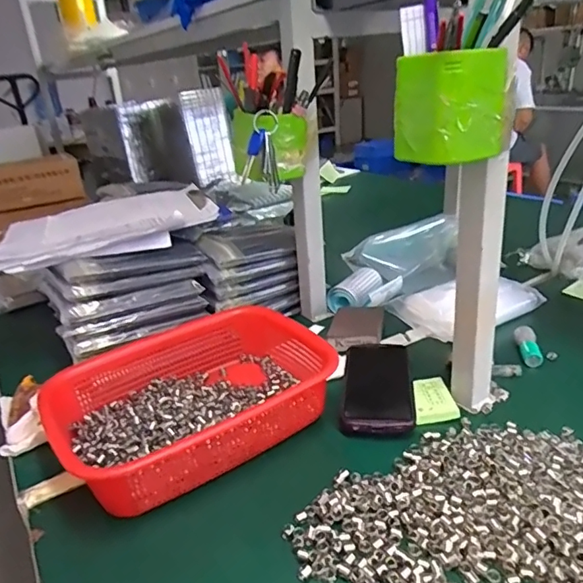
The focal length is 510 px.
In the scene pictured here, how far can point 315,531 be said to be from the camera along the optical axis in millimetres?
429

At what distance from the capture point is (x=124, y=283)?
0.688 m

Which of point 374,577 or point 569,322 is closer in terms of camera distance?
point 374,577

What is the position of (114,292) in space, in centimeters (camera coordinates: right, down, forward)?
(-23.5, 0.1, 68.1)

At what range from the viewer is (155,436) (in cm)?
50.5

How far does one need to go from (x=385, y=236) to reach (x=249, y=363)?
0.415 metres

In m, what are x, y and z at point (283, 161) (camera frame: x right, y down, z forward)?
(-0.010, -0.169, 0.670)

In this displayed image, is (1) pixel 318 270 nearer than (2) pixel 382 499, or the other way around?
(2) pixel 382 499

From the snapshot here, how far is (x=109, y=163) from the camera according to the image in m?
2.328

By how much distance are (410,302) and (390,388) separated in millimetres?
205

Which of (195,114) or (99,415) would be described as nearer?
(99,415)

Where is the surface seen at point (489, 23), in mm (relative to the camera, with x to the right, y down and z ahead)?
(148, -201, 384)

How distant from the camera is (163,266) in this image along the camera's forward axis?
711 mm

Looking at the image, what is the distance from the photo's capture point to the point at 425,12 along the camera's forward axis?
1.428 ft

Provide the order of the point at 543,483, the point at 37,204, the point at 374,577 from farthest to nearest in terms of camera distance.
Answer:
the point at 37,204
the point at 543,483
the point at 374,577

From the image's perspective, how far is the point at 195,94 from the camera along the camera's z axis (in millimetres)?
1854

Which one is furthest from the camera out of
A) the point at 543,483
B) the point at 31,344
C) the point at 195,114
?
the point at 195,114

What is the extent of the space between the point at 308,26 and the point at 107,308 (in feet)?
1.476

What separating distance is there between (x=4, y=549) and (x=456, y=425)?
1.798 m

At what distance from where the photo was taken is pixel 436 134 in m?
0.408

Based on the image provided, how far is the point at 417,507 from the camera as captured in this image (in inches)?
17.21

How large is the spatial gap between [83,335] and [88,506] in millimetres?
245

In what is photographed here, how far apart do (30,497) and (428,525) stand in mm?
375
